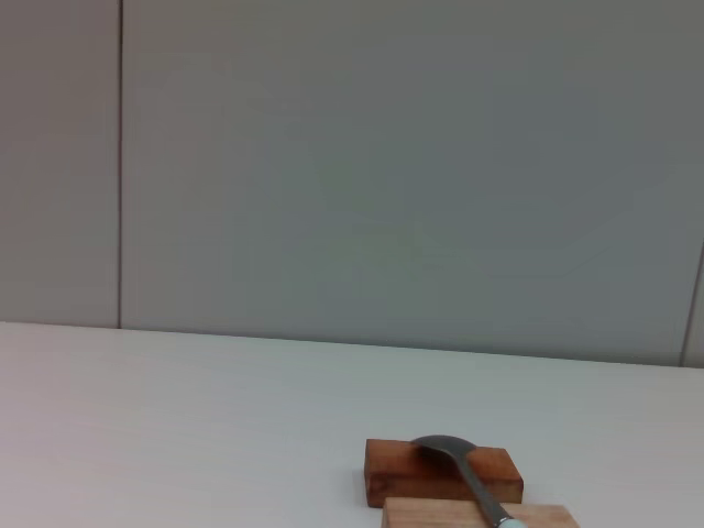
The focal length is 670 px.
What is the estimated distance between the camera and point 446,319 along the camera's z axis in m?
0.47

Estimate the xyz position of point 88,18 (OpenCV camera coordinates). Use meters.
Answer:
(-0.157, -0.153, 0.416)

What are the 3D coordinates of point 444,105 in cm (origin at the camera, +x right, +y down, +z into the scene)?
(6.5, -10.5, 43.5)

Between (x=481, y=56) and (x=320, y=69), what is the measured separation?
10.3 cm

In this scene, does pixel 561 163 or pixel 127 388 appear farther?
pixel 561 163

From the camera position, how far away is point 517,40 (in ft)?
1.40

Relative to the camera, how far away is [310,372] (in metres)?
0.41

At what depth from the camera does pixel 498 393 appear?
15.64 inches

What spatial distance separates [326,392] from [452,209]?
15.6 cm

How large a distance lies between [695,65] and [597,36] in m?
0.07

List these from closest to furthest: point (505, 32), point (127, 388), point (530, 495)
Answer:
point (530, 495) < point (127, 388) < point (505, 32)

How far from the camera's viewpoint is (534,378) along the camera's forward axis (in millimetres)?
425

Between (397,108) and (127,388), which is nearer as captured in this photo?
(127,388)

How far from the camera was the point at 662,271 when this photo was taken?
46.6cm

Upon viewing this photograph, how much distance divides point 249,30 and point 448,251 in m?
0.19

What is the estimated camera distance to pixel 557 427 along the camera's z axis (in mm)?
355

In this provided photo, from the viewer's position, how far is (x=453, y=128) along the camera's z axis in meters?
0.44

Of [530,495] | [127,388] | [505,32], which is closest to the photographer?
[530,495]

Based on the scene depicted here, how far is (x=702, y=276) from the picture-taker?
468 mm

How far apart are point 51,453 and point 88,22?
0.872 feet

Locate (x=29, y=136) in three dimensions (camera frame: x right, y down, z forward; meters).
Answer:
(-0.201, -0.083, 0.431)

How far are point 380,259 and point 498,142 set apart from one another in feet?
0.36

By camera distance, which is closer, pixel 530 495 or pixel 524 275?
pixel 530 495
